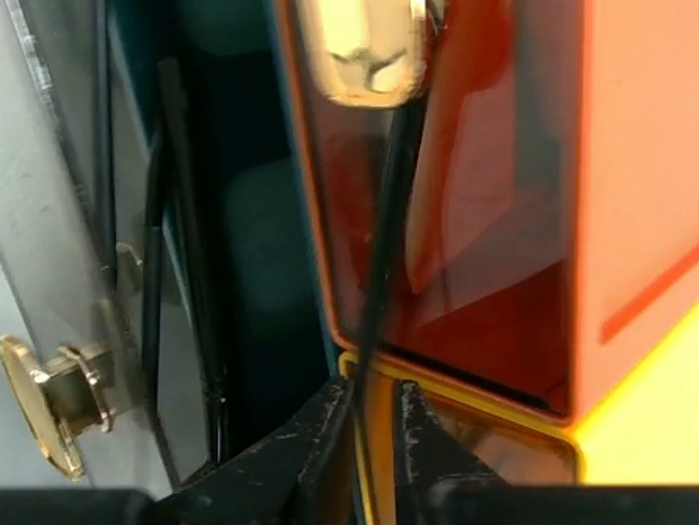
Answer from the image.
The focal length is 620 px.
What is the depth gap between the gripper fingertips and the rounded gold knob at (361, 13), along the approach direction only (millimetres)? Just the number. 21
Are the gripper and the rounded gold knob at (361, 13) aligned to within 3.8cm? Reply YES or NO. NO
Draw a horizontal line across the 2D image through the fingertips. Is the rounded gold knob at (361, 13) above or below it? above
